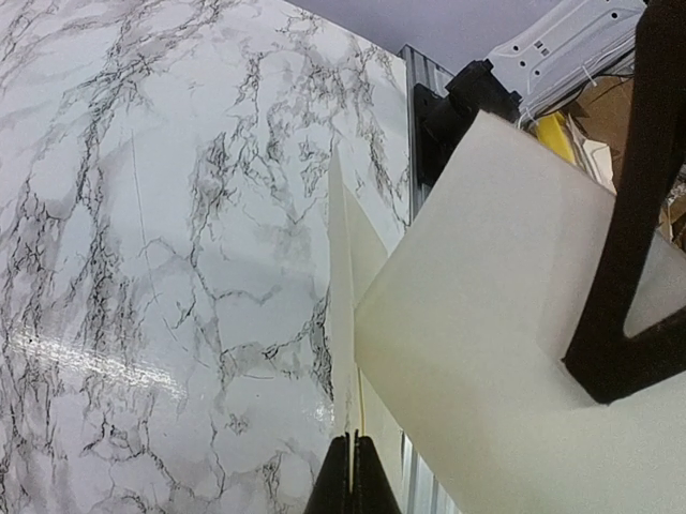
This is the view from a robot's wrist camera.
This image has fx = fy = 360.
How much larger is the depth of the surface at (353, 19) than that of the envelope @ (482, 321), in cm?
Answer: Depth difference is 41.7 cm.
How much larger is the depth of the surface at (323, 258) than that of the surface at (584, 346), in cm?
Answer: Depth difference is 25.0 cm.
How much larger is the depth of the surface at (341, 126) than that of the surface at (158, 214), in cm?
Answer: Depth difference is 13.5 cm.
